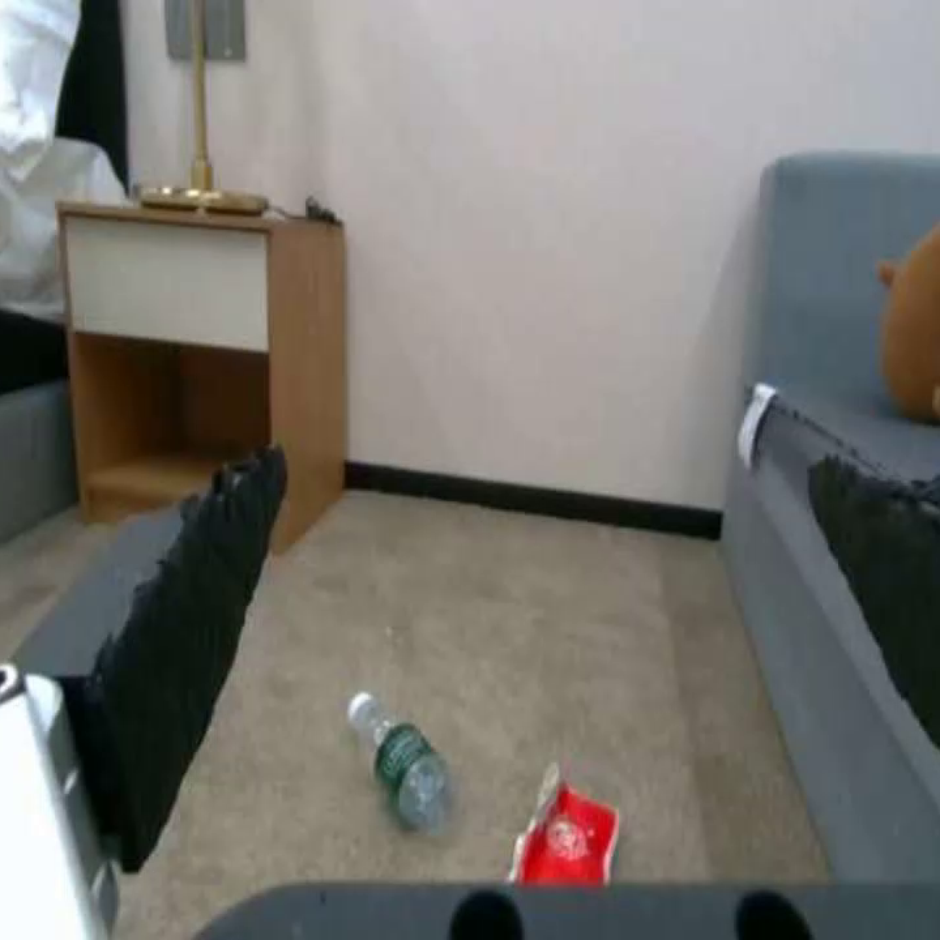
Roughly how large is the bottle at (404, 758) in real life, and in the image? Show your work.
Actual span ≈ 15.3 cm
Edge pixels: (375, 697), (436, 824)
Apparent span = √((436 - 375)² + (824 - 697)²) = 141 px
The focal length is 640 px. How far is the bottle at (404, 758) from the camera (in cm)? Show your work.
Depth = focal length × actual span / apparent span = 640 × 15.3 / 141 = 69.4 cm
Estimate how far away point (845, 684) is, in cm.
58.6
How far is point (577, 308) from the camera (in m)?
1.315
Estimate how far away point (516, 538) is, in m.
1.290
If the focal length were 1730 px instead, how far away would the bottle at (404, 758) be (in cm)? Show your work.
Depth = focal length × actual span / apparent span = 1730 × 15.3 / 141 = 187.7 cm
